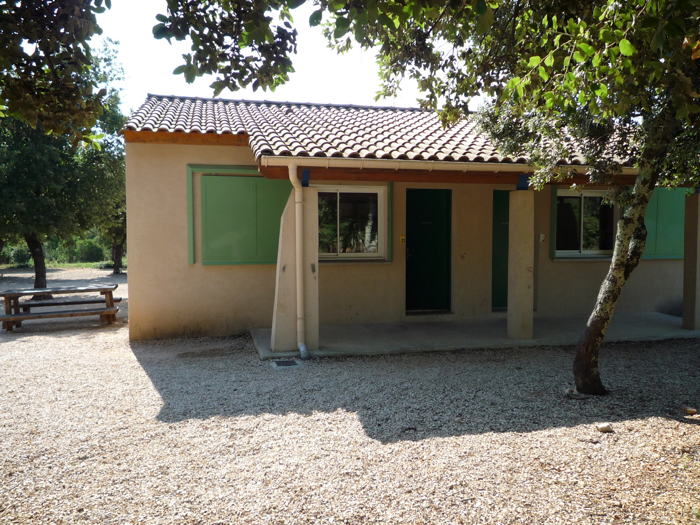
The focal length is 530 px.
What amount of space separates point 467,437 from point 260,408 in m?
1.91

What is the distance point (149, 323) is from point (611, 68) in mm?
6856

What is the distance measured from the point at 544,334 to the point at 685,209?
9.67 feet

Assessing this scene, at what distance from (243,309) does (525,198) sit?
4.46m

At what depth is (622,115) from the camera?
3280 millimetres

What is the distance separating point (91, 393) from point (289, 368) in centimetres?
206

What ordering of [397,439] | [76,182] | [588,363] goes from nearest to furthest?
1. [397,439]
2. [588,363]
3. [76,182]

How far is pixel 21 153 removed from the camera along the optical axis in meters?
12.8

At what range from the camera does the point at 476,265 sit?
887cm

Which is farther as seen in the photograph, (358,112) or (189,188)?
(358,112)

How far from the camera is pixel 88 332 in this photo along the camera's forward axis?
9.00 m

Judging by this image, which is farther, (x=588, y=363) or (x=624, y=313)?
(x=624, y=313)

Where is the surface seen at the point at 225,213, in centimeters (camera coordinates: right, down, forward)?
(-186, -74, 797)

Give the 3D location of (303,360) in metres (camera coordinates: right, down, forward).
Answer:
(-0.57, 1.21, 6.53)

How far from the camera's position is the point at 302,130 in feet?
26.0

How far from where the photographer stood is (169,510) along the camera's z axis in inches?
119

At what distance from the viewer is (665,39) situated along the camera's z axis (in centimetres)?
252

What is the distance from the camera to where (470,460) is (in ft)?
11.8

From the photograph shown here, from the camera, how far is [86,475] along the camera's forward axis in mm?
3492

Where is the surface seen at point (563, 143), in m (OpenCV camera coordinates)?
(2.29, -1.27, 5.57)

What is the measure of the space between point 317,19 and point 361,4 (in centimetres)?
27

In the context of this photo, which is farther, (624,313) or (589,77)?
(624,313)

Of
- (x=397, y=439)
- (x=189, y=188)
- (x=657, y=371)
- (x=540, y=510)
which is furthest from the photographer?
(x=189, y=188)
